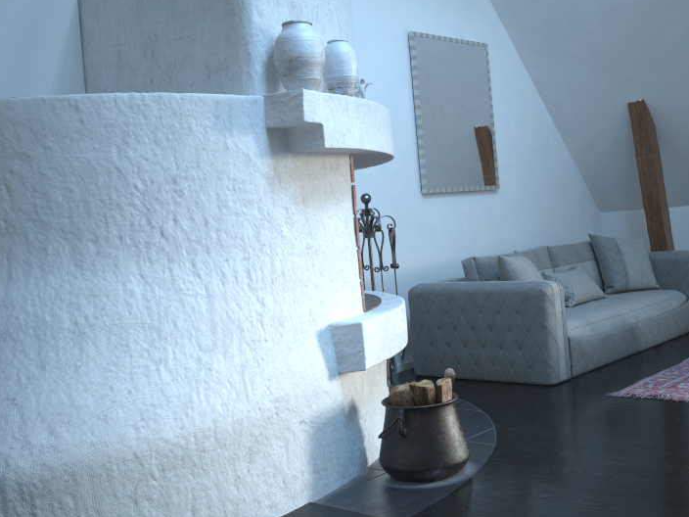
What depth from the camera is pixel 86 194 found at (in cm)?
307

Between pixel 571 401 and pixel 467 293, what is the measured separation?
42.2 inches

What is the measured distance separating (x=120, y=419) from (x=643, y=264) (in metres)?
4.88

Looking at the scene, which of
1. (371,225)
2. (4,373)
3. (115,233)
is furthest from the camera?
(371,225)

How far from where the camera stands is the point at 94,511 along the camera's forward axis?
2.78 meters

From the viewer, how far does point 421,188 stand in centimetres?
630

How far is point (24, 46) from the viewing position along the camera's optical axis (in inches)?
158

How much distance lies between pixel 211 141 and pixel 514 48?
463 cm

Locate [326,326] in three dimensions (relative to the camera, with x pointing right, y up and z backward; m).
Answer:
(-0.07, -0.28, -3.64)

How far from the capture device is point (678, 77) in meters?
6.67

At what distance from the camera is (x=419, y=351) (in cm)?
577

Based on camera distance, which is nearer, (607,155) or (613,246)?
(613,246)

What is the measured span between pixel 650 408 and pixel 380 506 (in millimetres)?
1751

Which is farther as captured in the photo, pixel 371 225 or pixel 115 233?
pixel 371 225

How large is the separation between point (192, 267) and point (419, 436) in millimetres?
1134

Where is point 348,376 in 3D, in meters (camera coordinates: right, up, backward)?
(0.02, -0.50, -3.74)

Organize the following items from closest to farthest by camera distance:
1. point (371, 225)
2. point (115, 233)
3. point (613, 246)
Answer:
point (115, 233)
point (371, 225)
point (613, 246)

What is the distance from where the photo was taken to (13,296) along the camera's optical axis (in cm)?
298

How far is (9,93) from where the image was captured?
3965 millimetres

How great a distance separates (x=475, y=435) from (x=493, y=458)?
440 millimetres

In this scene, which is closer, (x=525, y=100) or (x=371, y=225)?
(x=371, y=225)

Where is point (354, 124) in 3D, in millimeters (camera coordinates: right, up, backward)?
(43, 562, -3632)

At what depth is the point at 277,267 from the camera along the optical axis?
11.2 ft
